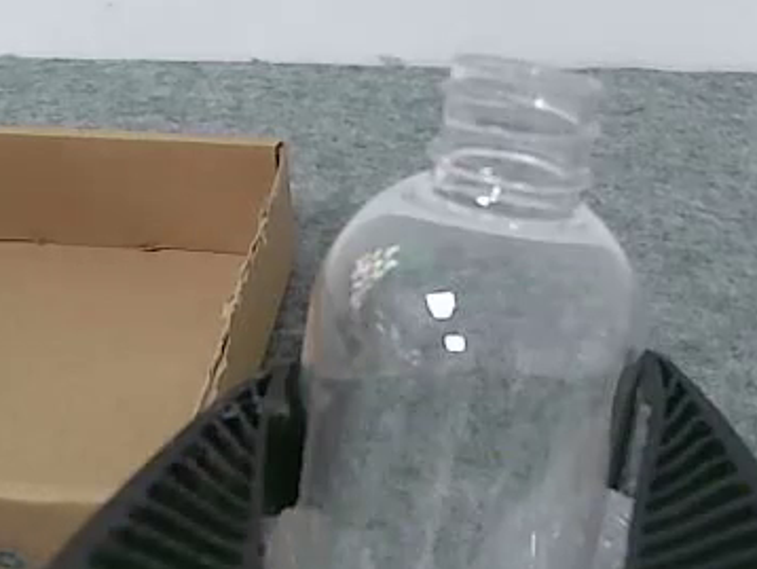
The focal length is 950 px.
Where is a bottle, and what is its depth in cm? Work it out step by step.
Pixel: (464, 345)
Opposite edges: (303, 368), (612, 402)
Size in pixels = √((612 - 303)² + (402 - 368)²) = 311 px
True size ≈ 4.1 cm
Distance = focal length × true size / size in pixels = 950 × 4.1 / 311 = 12.5 cm
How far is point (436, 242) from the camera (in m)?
0.128
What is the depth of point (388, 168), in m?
0.423
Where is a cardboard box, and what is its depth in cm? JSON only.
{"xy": [24, 303], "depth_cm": 35.2}
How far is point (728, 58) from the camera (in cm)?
50.5
